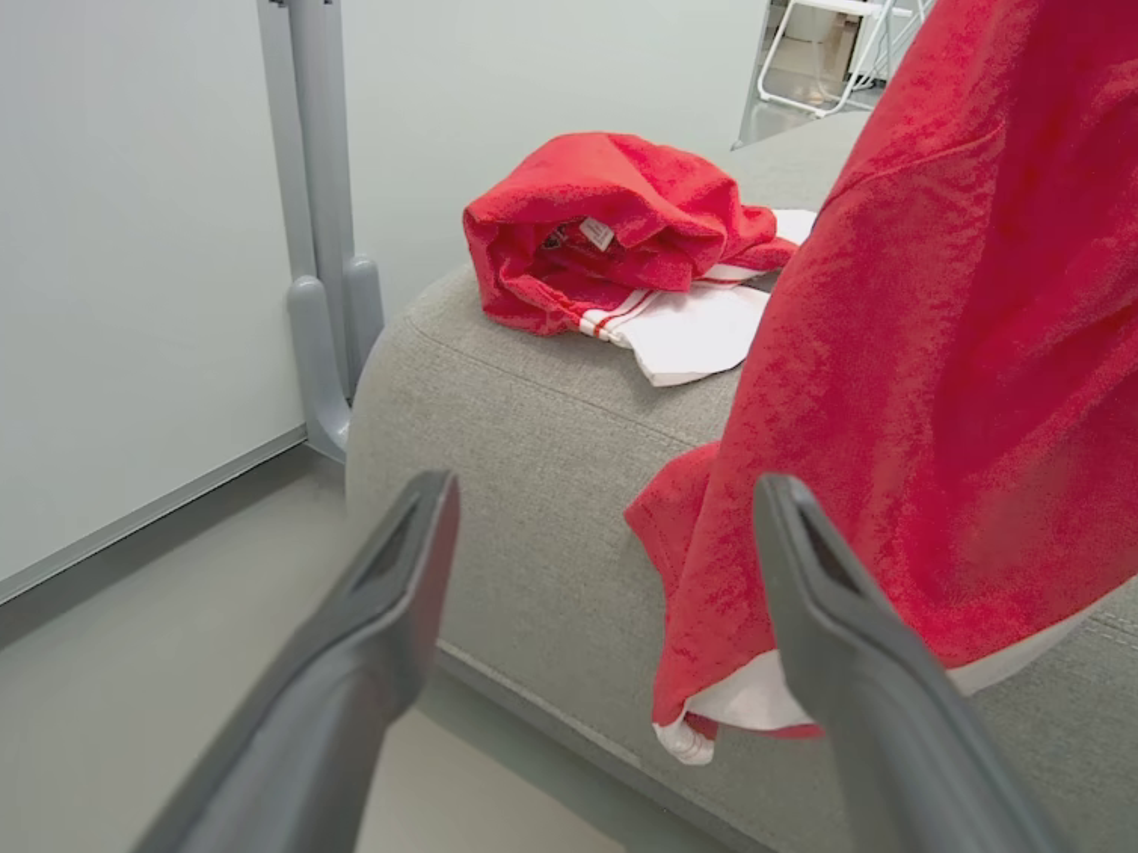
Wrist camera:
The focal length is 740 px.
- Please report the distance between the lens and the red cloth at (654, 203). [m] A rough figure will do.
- Approximately 0.40 metres.
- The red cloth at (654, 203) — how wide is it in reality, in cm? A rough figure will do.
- Approximately 10 centimetres.
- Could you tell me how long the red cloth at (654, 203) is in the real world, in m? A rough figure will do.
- Approximately 0.17 metres.
